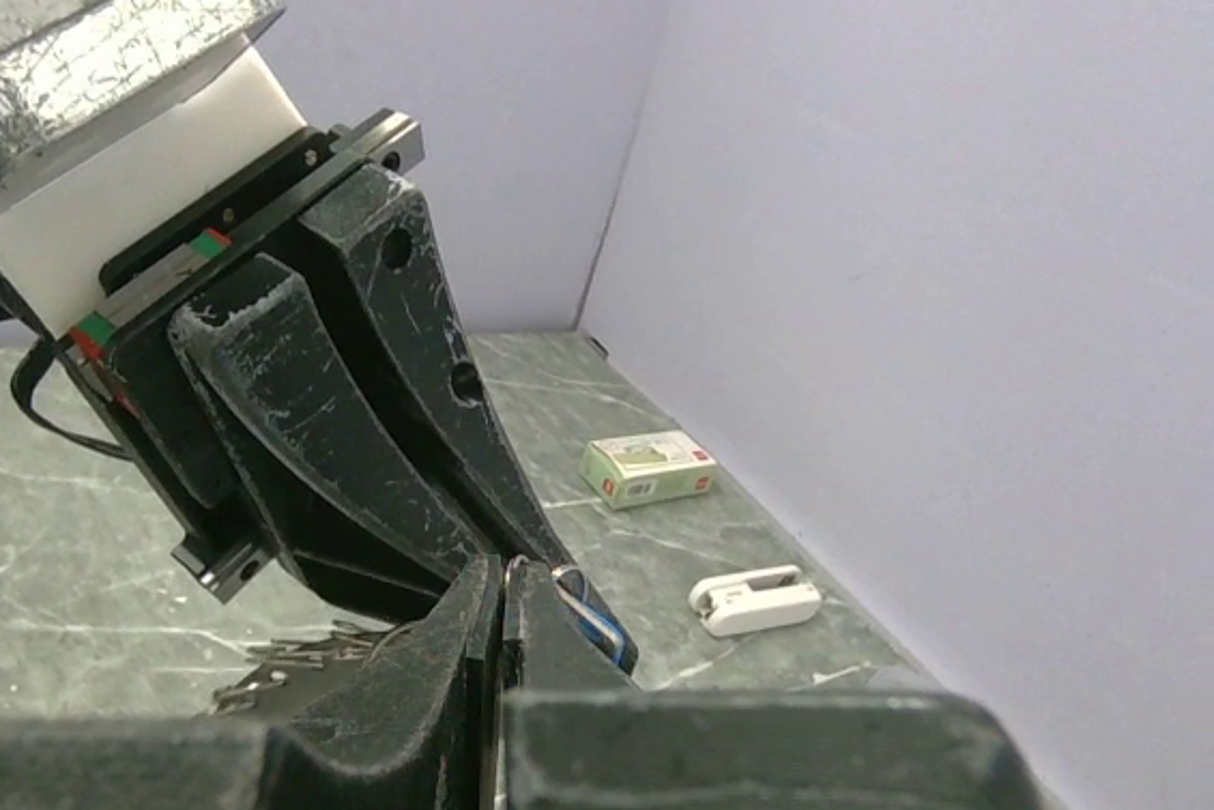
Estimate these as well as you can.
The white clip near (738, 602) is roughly 4.4 cm across.
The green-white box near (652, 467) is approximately 6.0 cm in width.
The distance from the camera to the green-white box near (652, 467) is 72.1 cm.
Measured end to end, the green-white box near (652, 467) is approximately 11.8 cm.
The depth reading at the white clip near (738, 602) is 62.0 cm.
